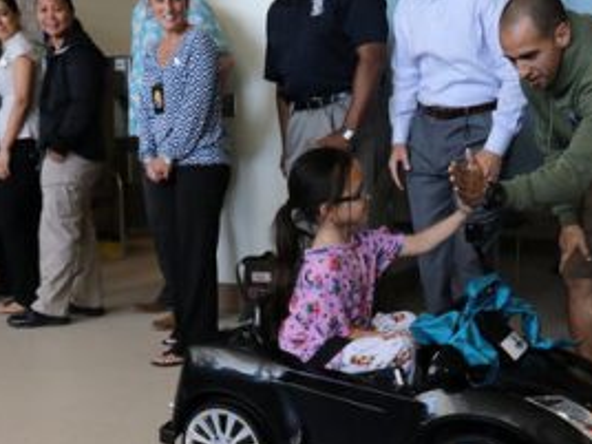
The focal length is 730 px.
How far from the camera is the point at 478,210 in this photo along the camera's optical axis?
172 cm

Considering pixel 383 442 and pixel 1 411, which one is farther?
pixel 1 411

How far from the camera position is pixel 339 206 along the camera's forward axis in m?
1.63

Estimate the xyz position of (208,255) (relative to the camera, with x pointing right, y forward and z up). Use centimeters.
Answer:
(-29, 244, -11)

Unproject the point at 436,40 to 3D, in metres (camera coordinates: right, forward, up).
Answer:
(0.42, 2.21, 0.54)

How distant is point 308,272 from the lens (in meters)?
1.59

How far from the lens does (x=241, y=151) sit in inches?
125

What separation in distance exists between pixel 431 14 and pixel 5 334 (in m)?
1.99

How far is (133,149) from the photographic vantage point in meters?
5.29

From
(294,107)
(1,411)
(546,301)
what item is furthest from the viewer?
(546,301)

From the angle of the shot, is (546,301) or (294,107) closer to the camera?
(294,107)

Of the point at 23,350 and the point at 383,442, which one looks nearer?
the point at 383,442

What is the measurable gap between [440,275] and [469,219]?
470mm

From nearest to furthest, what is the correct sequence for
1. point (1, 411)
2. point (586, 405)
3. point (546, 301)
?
1. point (586, 405)
2. point (1, 411)
3. point (546, 301)

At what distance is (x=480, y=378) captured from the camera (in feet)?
4.55

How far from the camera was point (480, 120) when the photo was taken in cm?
219

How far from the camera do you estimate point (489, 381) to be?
1.38 meters

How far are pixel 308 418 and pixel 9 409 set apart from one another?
3.46 ft

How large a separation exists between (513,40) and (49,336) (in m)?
2.08

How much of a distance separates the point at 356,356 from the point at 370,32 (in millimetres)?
1251

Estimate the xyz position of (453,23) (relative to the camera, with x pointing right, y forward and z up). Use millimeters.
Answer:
(465, 2177, 580)

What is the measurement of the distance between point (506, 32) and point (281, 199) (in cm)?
161

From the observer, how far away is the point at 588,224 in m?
1.93
